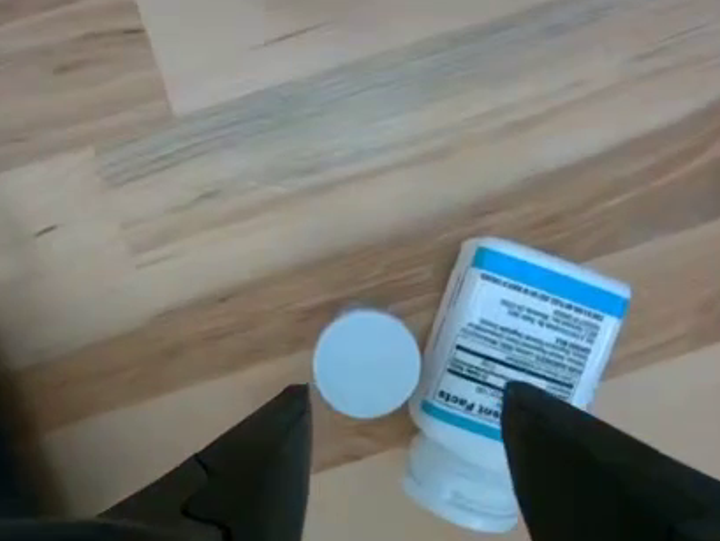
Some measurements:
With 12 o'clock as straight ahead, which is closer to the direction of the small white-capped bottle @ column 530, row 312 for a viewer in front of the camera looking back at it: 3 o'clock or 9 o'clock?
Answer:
9 o'clock
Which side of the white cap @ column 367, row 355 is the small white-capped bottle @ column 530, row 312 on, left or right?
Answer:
right
